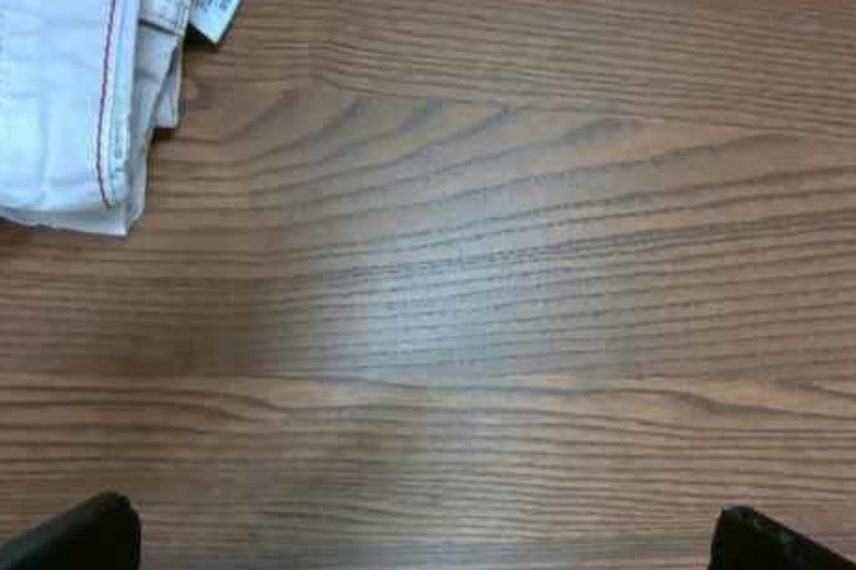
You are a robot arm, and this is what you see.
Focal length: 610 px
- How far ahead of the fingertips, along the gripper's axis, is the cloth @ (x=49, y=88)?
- Looks like 0.110 meters.
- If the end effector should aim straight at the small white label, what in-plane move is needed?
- Move the gripper 0.084 meters left and 0.077 meters up.
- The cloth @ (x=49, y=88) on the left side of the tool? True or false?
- true
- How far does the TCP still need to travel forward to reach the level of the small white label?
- That'd be 0.194 meters.
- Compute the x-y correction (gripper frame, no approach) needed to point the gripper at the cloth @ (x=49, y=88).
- The sideways and vertical offset from the gripper's axis to the cloth @ (x=49, y=88) is 0.107 meters left and 0.056 meters up.
